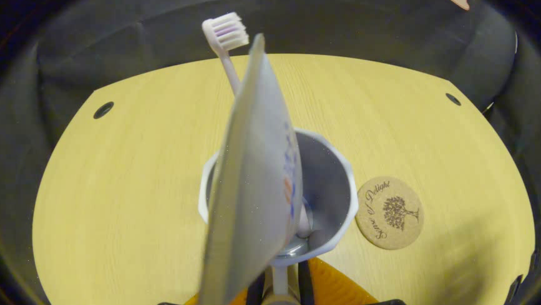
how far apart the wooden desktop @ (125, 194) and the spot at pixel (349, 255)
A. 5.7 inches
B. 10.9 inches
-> B
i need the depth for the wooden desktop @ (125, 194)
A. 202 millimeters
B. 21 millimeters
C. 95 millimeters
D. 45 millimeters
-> A
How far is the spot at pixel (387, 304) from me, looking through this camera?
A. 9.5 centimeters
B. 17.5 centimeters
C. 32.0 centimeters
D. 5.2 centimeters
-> D
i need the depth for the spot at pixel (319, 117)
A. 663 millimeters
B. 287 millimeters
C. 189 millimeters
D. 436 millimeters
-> B
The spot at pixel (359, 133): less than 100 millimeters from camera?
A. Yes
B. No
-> B
